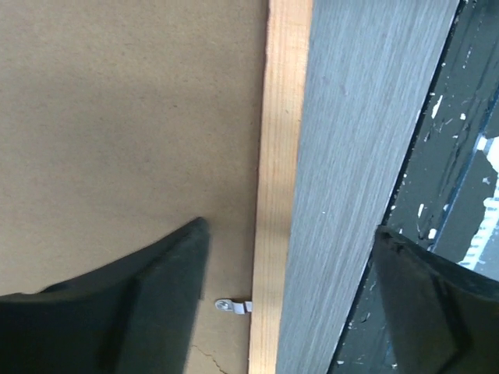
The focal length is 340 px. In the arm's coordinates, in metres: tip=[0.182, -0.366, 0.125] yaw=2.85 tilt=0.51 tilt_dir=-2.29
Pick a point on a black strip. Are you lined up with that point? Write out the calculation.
Black strip: pixel (466, 117)
Where the gripper would land: (259, 157)
Gap right in the image ≈ 0.176 m
Gap up in the image ≈ 0.019 m
Image right, in the arm's axes = (cos(yaw), sin(yaw)) = (cos(2.85), sin(2.85)) = (-0.958, 0.287)
Image up, in the arm's axes = (-sin(yaw), cos(yaw)) = (-0.287, -0.958)
Move = gap right * image right + gap up * image up = 0.176 * (-0.958, 0.287) + 0.019 * (-0.287, -0.958) = (-0.174, 0.032) m
Goal = tip + move = (0.182, -0.366) + (-0.174, 0.032) = (0.008, -0.334) m
Distance to move = sqrt((-0.174)^2 + 0.032^2) = 0.177 m
Lined up (within 0.02 m)? 0.177 >= 0.02, so no
